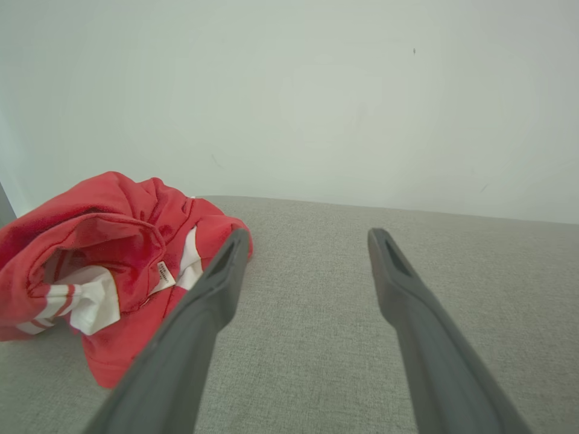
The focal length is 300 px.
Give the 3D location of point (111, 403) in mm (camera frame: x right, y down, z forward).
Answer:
(-34, 36, 53)

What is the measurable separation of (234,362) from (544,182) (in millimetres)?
681

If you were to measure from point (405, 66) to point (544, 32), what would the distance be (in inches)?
9.35

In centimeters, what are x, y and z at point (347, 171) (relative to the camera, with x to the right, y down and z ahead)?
(12.7, -9.8, 62.6)

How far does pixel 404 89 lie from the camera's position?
545 mm

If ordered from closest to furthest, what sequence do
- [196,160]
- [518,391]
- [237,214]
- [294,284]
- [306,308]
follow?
[518,391] → [306,308] → [294,284] → [237,214] → [196,160]

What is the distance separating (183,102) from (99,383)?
57.3 cm

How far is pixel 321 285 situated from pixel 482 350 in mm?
148

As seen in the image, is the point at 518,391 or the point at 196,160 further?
the point at 196,160

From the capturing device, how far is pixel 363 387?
19.8cm

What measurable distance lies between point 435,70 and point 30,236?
0.619 meters

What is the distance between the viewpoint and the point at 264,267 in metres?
0.319

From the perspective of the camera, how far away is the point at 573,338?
21.7 centimetres

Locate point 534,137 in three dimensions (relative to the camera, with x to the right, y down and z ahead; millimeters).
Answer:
(474, -156, 526)

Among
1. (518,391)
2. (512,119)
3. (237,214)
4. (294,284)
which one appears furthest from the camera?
(512,119)

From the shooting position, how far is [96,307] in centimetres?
19.4

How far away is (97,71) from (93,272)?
0.632 meters

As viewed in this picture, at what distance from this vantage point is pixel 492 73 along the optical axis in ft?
1.657

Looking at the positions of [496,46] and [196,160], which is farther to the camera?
[196,160]

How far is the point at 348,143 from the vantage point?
604 mm

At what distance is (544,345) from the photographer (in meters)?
0.214

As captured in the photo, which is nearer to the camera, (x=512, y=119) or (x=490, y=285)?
(x=490, y=285)

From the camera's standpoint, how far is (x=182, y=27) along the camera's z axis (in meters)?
0.586
